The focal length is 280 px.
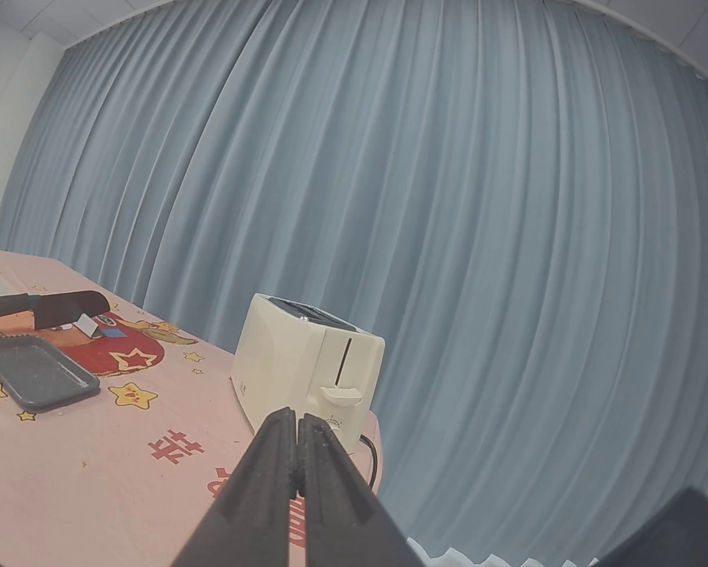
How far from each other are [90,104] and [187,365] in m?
2.574

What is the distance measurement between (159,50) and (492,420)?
285.8 centimetres

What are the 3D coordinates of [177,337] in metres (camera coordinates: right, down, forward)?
(-0.368, 0.121, 0.522)

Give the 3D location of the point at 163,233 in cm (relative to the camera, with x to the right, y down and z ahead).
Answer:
(-90.3, -23.6, 115.2)

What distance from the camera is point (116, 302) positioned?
1.862 ft

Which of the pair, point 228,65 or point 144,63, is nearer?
point 228,65

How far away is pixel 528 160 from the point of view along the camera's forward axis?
0.982m

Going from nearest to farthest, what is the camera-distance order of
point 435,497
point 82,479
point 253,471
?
1. point 253,471
2. point 82,479
3. point 435,497

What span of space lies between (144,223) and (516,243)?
5.458 ft

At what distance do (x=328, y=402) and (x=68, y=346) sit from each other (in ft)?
1.264

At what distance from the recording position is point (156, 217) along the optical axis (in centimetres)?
116.0

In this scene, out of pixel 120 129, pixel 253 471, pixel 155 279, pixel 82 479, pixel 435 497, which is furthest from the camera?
pixel 120 129

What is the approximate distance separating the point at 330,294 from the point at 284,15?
5.267 feet

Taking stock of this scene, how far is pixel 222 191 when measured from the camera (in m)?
1.129

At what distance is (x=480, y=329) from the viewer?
0.978 m

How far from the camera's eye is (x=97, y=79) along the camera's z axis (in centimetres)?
142.6

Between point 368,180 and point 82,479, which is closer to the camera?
point 82,479

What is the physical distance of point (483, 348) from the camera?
963 millimetres

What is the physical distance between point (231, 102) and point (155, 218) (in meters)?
0.703

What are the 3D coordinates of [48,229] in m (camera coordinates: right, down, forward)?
(-2.266, -0.396, 1.350)

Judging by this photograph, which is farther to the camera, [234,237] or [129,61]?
[129,61]

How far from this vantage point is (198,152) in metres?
1.136

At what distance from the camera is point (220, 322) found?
42.60 inches
